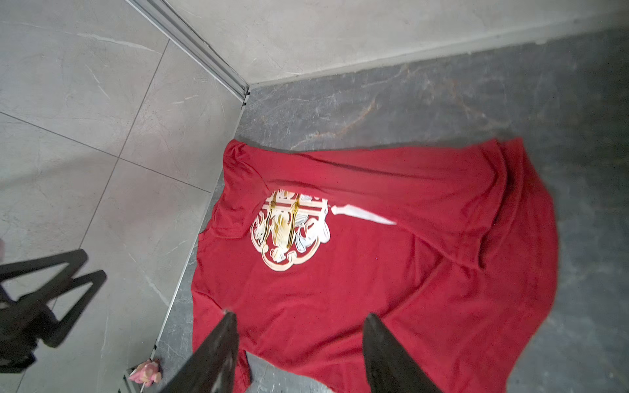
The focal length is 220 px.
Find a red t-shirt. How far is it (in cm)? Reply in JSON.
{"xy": [453, 273], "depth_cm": 22.7}
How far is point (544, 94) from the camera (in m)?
0.232
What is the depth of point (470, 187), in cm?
23.8
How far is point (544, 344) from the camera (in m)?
0.189
